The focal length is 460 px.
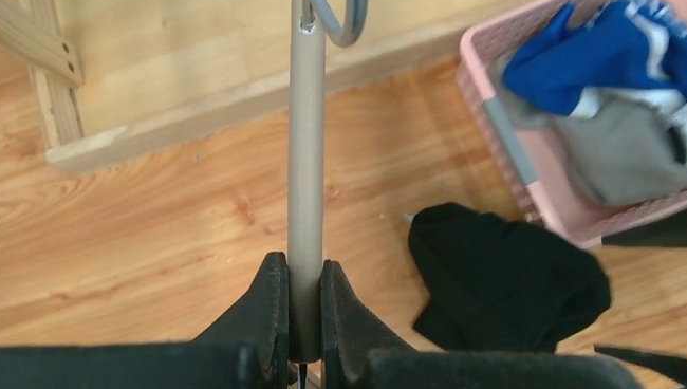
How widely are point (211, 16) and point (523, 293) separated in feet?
1.39

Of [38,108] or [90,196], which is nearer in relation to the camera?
[38,108]

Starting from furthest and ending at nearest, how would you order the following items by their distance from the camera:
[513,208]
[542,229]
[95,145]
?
[513,208] > [95,145] > [542,229]

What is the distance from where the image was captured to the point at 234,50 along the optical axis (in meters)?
0.49

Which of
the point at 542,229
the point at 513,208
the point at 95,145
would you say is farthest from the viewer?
the point at 513,208

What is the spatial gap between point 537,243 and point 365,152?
184 millimetres

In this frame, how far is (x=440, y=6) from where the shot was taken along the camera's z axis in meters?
0.50

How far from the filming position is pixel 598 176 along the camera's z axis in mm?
432

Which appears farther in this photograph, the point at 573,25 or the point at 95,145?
the point at 573,25

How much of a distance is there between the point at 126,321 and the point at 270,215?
0.599ft

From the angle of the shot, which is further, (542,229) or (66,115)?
(66,115)

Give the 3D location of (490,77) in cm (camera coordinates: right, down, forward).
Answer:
(14.6, -11.6, 46.7)

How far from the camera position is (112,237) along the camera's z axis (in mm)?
461

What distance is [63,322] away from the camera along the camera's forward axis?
44.5cm

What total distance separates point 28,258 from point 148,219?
5.41 inches

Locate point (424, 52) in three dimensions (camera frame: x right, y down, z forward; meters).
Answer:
(0.080, -0.142, 0.466)

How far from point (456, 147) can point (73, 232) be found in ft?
1.35

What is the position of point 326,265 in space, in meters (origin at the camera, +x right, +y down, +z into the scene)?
(-0.005, 0.021, 0.133)

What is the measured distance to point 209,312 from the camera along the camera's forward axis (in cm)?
44.7

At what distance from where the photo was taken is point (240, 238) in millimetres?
460

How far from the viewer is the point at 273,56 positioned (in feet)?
1.61

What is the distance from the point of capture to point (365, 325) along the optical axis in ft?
0.30

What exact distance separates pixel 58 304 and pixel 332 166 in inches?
12.55
